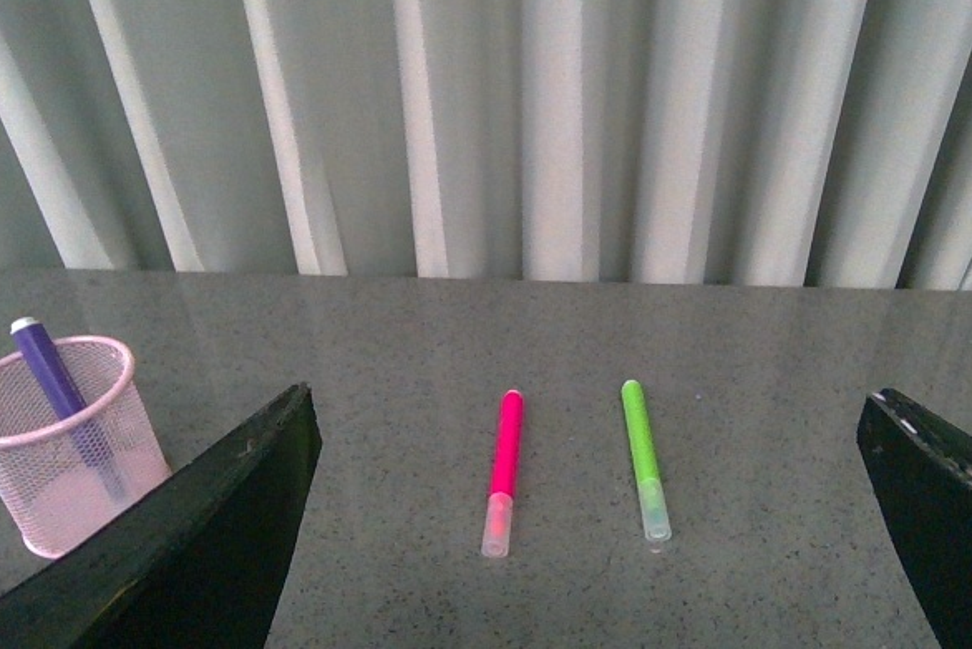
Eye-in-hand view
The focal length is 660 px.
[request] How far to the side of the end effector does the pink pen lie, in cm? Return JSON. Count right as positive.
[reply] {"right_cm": -1.8}
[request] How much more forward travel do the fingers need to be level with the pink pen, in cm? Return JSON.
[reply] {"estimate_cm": 25.7}
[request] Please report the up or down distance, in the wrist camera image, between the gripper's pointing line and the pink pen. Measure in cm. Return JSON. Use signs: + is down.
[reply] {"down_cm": 26.1}
